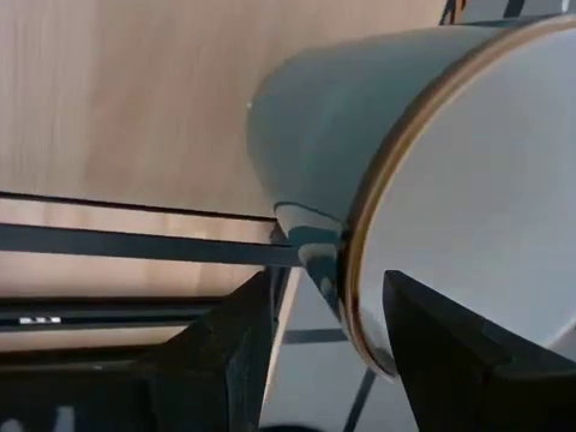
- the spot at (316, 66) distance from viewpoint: 139 mm.
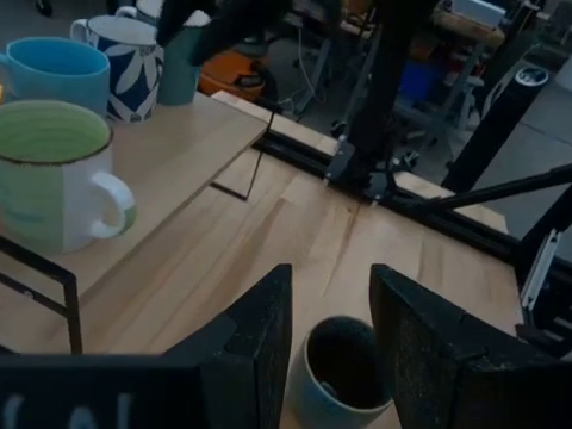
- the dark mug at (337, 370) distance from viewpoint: 436 mm.
